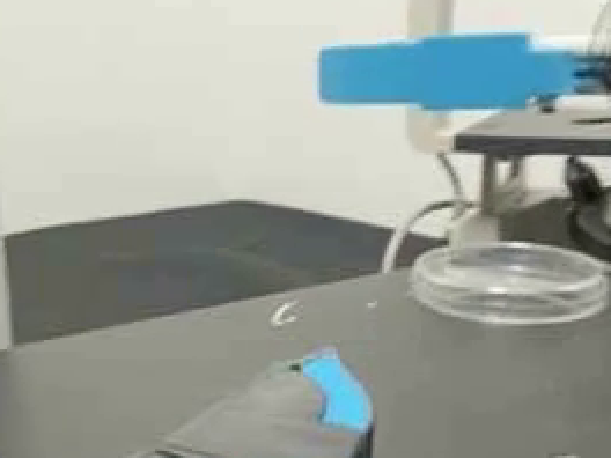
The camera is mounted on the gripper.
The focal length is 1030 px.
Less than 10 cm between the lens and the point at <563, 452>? No.
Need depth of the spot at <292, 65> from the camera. Somewhere near 129.3 cm.
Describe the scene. A clear, shallow round dish sits on a dark grey tabletop, with a piece of equipment partly in view behind it on the right. A bright blue shape crosses the upper right, and a dark gripper part with a blue patch pokes in from the bottom. The wall behind is plain and off-white.
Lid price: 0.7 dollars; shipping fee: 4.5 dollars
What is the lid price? The lid price is 0.7 dollars.
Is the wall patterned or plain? Plain
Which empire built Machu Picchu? The Inca Empire
